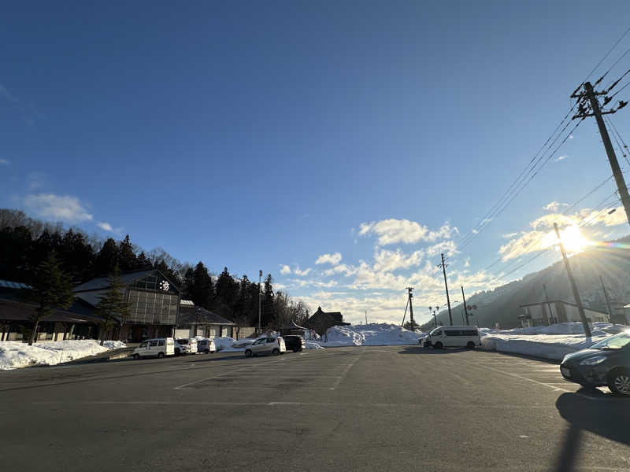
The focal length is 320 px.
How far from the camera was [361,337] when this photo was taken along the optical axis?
66.7m

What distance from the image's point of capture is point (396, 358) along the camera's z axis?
22.4 m

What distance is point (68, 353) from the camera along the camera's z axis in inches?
1125

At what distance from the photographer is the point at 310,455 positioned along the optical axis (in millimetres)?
4777

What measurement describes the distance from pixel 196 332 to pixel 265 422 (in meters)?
55.6

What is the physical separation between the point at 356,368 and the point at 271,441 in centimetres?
1199

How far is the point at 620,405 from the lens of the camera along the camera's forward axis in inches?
294

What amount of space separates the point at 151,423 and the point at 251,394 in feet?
11.9

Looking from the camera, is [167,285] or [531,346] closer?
[531,346]

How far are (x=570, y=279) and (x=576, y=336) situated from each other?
433 centimetres

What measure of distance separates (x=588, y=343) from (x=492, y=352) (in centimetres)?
846

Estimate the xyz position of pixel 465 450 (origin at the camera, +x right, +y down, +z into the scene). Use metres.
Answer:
(2.26, 3.22, 4.86)

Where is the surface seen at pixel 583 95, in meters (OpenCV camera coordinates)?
(12.06, -6.32, 14.59)

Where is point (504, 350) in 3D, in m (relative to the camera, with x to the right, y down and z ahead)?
(15.02, 9.09, 25.72)

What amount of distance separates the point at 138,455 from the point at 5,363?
86.7ft

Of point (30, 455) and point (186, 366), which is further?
point (186, 366)

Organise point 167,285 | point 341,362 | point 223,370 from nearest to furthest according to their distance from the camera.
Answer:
1. point 223,370
2. point 341,362
3. point 167,285

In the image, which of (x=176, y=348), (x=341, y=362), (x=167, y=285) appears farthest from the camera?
(x=167, y=285)

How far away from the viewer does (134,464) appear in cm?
463

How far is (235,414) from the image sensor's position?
745cm

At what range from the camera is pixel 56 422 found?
7.17m

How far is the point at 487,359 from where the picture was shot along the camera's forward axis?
19344 millimetres

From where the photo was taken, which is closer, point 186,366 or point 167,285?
point 186,366
